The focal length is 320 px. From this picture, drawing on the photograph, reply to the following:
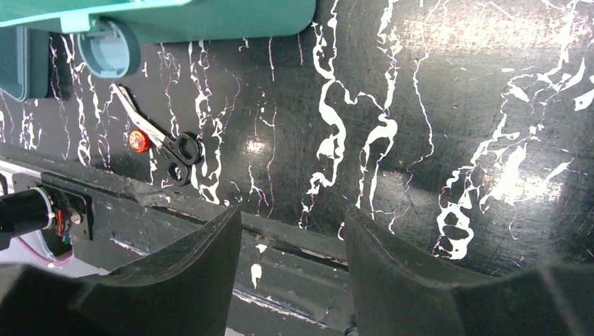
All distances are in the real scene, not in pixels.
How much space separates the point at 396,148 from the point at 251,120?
0.435 feet

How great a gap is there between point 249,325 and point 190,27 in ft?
0.995

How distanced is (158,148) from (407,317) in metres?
0.346

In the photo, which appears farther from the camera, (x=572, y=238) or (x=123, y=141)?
(x=123, y=141)

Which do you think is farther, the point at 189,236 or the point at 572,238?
the point at 572,238

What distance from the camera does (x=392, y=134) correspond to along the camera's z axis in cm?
24.0

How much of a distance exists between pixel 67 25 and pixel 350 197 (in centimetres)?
22.7

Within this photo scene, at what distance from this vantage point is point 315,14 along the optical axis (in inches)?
9.70

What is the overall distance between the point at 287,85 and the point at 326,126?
49 millimetres

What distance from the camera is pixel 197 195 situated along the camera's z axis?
34.4cm

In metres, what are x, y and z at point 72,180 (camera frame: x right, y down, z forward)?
(-0.334, 0.018, 0.462)

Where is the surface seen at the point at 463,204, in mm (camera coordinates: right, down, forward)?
(121, 27, 228)

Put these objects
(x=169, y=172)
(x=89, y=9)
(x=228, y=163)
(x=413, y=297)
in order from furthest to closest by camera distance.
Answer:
(x=169, y=172) → (x=228, y=163) → (x=89, y=9) → (x=413, y=297)

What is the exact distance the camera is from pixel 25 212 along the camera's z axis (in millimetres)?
433

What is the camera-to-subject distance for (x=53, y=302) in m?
0.039

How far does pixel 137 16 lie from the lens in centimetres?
18.1

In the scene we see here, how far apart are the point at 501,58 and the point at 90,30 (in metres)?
0.252

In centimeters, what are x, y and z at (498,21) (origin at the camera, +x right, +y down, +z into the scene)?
(12.6, -9.2, 19.7)

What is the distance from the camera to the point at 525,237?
0.214m

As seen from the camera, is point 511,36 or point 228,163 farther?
point 228,163

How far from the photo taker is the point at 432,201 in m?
0.236

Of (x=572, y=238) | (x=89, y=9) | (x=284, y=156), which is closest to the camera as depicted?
(x=89, y=9)

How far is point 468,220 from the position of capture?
0.228m
